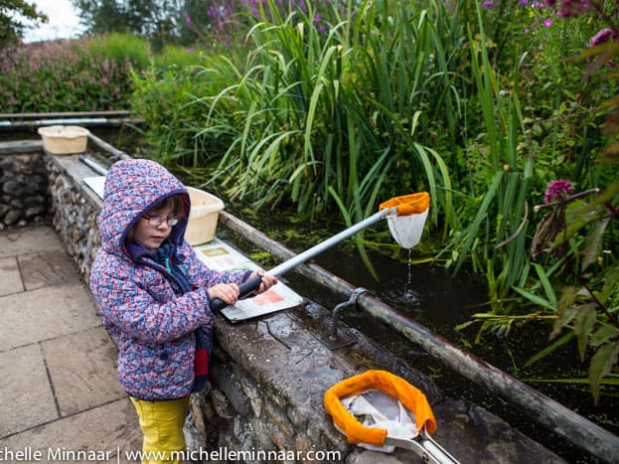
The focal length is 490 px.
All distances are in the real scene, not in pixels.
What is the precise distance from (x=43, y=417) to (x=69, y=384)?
0.25 m

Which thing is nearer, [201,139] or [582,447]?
[582,447]

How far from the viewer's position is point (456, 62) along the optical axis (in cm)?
276

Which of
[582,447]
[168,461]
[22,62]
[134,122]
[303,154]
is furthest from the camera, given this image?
[22,62]

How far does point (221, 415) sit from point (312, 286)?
672 mm

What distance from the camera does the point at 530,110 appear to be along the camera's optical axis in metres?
2.53

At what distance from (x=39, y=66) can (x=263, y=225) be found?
18.9ft

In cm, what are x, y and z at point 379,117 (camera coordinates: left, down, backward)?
(-38, -62, -266)

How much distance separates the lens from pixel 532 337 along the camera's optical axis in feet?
5.96

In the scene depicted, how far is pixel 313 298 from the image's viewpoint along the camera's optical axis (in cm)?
205

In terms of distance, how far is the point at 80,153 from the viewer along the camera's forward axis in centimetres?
436

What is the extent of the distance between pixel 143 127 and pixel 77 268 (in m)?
2.37

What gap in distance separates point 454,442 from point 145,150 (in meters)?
4.22

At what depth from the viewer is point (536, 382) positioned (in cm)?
159

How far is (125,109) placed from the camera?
702 centimetres

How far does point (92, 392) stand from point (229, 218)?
3.65 ft

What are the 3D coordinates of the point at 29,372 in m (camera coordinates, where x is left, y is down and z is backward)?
(1.48, 0.74, -2.54)

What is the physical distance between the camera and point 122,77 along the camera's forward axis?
290 inches

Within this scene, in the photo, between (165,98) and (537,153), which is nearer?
(537,153)

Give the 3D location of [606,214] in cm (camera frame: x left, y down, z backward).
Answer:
(-59, -4, -98)

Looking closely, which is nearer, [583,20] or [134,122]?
[583,20]

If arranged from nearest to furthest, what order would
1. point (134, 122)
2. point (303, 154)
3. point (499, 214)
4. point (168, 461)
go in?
point (168, 461)
point (499, 214)
point (303, 154)
point (134, 122)

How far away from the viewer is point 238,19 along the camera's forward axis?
18.3 feet
